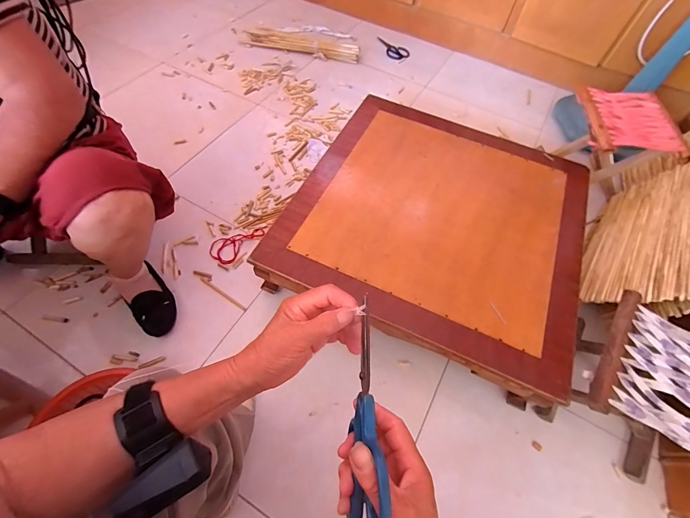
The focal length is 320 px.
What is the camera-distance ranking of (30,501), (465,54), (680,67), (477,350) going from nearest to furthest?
1. (30,501)
2. (477,350)
3. (680,67)
4. (465,54)

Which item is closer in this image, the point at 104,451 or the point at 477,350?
the point at 104,451

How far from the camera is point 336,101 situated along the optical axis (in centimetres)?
122.3

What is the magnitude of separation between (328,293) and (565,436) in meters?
0.705

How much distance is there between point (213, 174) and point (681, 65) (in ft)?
4.991

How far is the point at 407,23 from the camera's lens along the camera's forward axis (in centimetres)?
142.9

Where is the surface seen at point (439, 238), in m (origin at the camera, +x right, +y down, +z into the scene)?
(0.215, -0.046, 0.737)

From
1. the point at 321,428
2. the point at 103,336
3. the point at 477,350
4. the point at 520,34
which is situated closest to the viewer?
the point at 477,350

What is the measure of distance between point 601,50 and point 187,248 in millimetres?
1504

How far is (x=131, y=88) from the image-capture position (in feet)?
3.947

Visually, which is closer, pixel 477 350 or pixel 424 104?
pixel 477 350

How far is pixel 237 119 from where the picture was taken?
1.180 meters

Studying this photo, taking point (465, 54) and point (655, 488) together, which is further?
point (465, 54)

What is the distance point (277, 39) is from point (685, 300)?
1.603 m

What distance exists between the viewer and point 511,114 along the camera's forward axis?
123.8cm

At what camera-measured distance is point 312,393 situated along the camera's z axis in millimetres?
720

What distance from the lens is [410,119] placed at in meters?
0.941

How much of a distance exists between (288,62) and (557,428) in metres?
1.503

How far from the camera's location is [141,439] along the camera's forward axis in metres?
0.269

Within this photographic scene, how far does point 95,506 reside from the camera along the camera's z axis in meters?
0.277

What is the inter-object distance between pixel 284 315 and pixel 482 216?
2.033 feet

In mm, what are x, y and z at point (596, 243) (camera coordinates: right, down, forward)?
(690, -42, 888)

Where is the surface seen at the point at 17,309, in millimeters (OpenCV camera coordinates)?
(-780, 121, 772)
